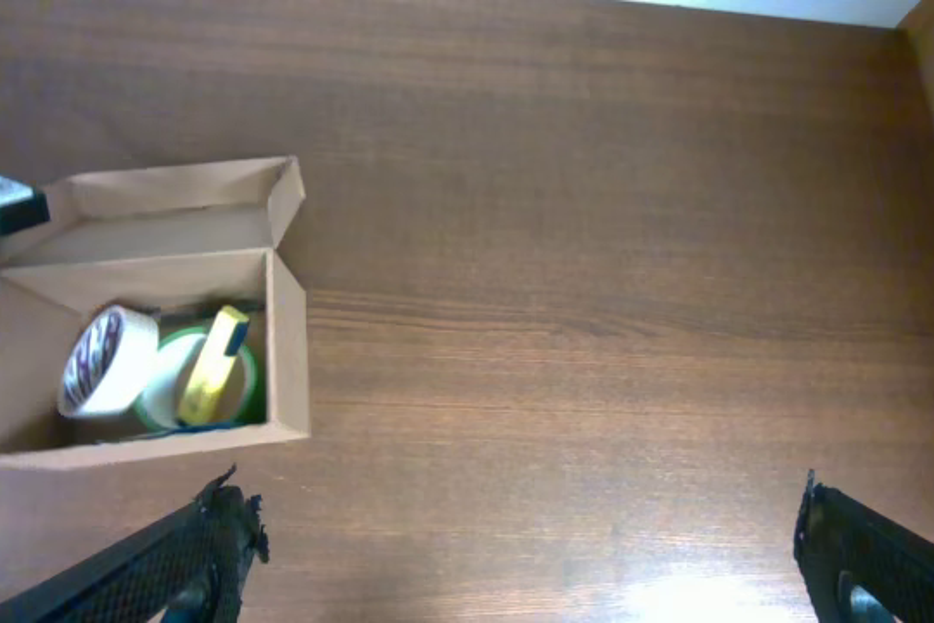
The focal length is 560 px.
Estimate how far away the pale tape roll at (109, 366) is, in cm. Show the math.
Real size ≈ 8.1 cm
Edge pixels: (91, 416), (130, 310)
Apparent size = √((130 - 91)² + (416 - 310)²) = 113 px
Depth = focal length · real size / apparent size = 560 · 8.1 / 113 = 40.1 cm
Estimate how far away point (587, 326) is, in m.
0.542
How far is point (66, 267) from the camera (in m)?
0.409
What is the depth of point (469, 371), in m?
0.514
